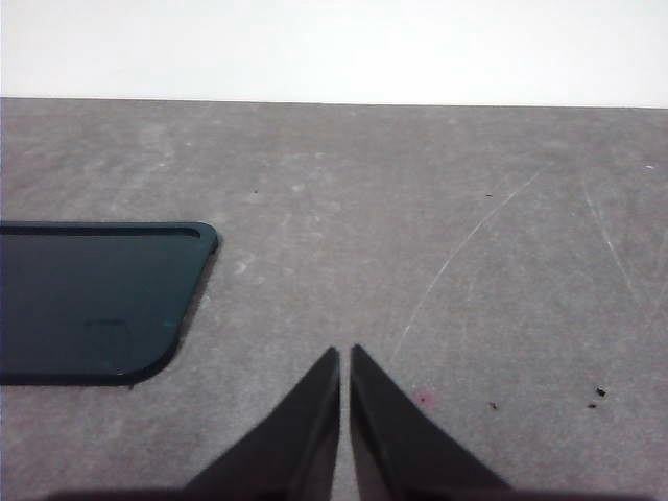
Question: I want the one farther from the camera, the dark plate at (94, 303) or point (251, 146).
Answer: Point (251, 146).

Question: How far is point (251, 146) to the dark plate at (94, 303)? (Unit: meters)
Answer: 0.289 meters.

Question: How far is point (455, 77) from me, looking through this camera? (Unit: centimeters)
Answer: 65.5 centimeters.

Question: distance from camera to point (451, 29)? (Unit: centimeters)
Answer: 62.2 centimeters.

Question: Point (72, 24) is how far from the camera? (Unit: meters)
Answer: 0.624 meters.

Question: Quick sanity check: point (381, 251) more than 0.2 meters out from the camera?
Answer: Yes.

